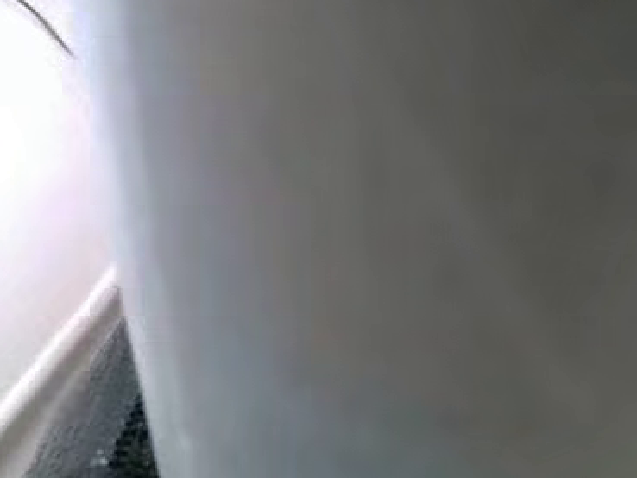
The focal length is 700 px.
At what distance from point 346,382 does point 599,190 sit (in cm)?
2.4

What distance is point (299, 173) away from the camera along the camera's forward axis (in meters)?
0.049

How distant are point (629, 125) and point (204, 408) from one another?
40 millimetres

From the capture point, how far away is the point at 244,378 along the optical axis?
0.058 meters

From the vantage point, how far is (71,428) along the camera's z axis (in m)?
0.068

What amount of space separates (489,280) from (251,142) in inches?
0.78

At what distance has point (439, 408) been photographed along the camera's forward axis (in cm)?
5.6

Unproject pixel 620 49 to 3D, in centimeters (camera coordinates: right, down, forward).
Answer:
(1.9, -1.2, 4.4)

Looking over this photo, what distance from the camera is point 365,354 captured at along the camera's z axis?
0.055m

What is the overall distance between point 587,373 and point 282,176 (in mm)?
28

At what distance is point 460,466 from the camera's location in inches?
2.33

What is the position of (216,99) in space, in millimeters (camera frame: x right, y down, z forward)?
(-7, -10, 48)

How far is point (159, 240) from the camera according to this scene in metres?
0.056

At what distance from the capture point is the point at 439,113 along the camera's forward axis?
4.6 cm

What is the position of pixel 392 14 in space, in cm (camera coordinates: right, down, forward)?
(0.5, -1.4, 4.4)

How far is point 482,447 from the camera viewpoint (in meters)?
0.058

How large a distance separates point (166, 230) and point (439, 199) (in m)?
0.022
